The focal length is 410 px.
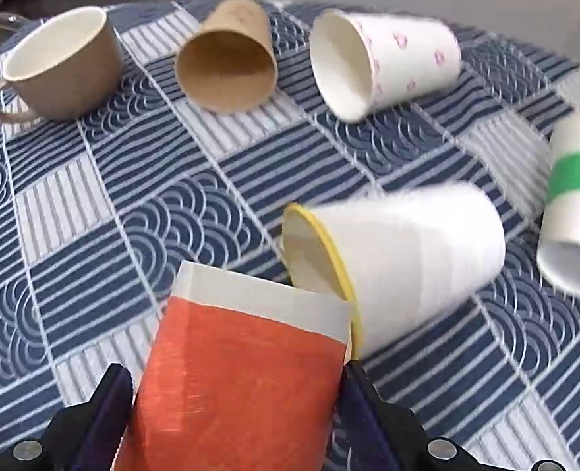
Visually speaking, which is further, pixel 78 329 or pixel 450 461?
pixel 78 329

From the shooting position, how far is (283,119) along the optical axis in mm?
280

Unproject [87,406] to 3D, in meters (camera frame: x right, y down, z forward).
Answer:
(-0.048, 0.041, 0.083)

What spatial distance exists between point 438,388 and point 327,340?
11.2 centimetres

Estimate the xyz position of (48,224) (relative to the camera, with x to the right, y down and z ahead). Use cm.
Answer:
(-16.9, -1.1, 25.1)

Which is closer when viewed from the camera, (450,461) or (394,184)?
(450,461)

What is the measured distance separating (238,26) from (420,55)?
0.387ft

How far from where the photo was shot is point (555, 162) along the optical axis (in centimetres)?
20.8

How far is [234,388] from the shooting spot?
0.304ft

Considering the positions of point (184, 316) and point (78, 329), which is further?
point (78, 329)

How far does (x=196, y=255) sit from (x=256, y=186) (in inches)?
2.28

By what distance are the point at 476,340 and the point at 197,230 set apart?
171 millimetres

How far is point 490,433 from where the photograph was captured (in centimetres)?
16.9

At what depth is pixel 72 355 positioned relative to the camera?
20.2 cm

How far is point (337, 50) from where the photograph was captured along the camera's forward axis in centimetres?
25.6

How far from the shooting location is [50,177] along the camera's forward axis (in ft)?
0.898

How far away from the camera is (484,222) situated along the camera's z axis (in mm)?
169

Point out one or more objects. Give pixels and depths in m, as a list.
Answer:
- pink-dotted cup (382, 53): 0.220 m
- beige mug (61, 63): 0.245 m
- brown cup (230, 56): 0.285 m
- orange-and-white paper cup (230, 423): 0.089 m
- yellow-rimmed white cup (401, 251): 0.151 m
